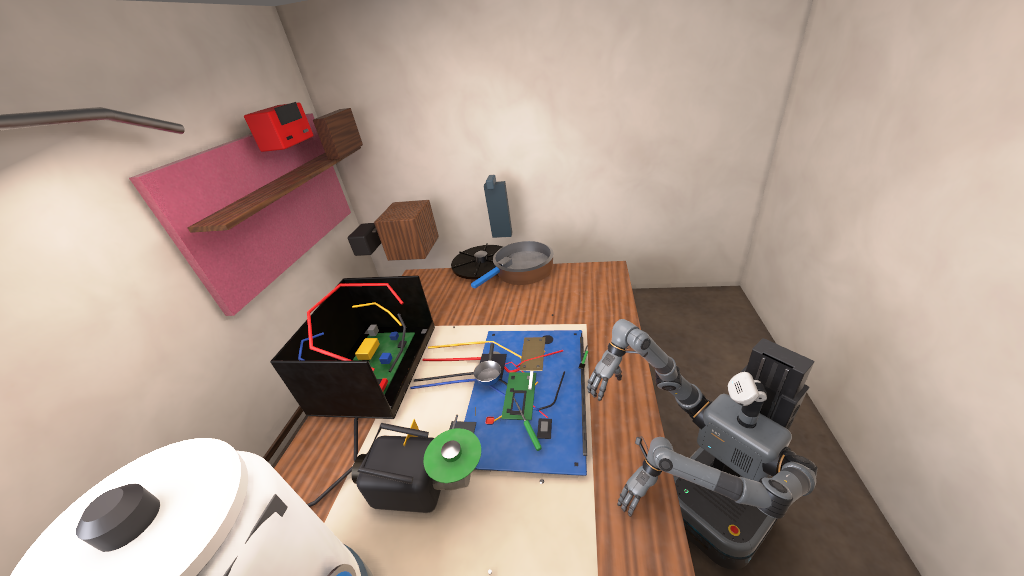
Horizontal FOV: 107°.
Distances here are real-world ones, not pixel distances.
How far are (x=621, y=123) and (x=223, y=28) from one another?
2.702 m

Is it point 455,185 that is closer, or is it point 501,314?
point 501,314

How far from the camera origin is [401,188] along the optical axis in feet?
11.359

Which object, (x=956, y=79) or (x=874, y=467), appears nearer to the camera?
(x=956, y=79)

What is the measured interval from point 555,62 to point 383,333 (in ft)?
7.340

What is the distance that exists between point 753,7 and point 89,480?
434.6 cm

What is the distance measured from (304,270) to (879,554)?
3.829 meters

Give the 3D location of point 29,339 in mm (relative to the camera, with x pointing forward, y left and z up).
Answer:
(1487, 1883, -201)

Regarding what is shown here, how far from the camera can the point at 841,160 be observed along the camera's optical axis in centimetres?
216.2

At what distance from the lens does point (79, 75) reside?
166.1cm

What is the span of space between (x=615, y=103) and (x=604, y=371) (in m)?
2.296

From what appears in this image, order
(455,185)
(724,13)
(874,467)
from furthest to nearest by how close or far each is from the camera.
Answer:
(455,185)
(724,13)
(874,467)

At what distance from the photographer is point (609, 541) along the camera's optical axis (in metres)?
1.303

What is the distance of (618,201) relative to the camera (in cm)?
327.3

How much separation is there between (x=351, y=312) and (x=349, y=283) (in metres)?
0.182

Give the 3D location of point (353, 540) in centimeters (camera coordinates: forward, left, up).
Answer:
(140.7, 58.5, -93.2)

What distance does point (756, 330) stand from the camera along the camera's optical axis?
10.134ft

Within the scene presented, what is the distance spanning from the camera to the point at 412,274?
296.9 cm

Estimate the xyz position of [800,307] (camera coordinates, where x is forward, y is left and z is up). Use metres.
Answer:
(2.610, -1.976, -0.134)

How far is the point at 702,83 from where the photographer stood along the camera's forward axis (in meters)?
2.702

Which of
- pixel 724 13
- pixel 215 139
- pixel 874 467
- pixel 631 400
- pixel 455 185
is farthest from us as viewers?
pixel 455 185

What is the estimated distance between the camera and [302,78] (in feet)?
9.922
